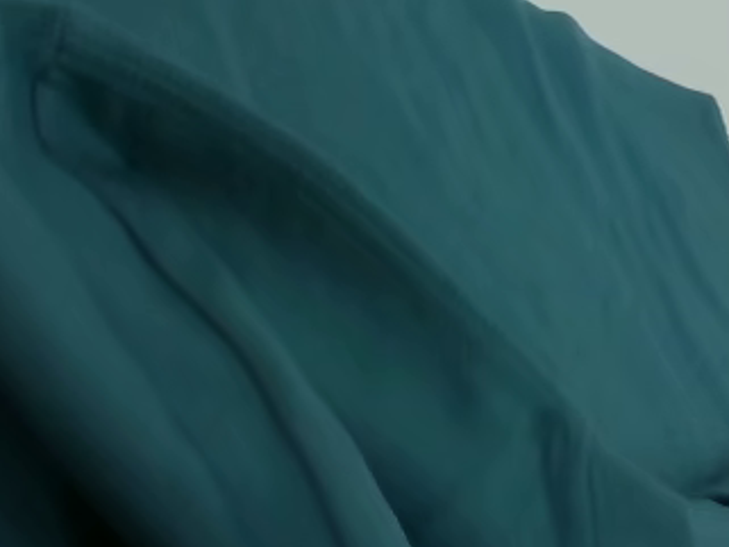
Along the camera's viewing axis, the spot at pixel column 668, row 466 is forty-three centimetres out.
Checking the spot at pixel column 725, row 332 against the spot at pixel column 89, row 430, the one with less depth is the spot at pixel column 89, row 430.
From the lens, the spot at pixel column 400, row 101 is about forty-five centimetres away.
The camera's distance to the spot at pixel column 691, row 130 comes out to sixty-four centimetres.
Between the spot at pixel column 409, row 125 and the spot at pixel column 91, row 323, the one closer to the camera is the spot at pixel column 91, row 323.
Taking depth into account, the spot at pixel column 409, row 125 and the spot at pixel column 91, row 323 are twenty-one centimetres apart.
